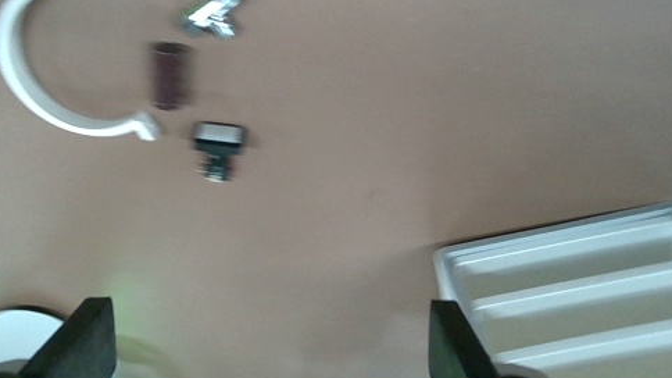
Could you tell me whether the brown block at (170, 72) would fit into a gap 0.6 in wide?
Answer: No.
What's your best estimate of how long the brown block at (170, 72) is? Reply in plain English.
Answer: In the real world, the longest dimension of the brown block at (170, 72) is about 2.6 in.
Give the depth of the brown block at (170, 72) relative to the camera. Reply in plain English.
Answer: Relative to the camera, the brown block at (170, 72) sits at a depth of 20.2 in.
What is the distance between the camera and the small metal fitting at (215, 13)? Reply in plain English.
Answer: The estimated depth of the small metal fitting at (215, 13) from the camera is 19.3 in.
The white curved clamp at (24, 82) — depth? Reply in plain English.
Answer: The distance between the camera and the white curved clamp at (24, 82) comes out to 20.6 in.
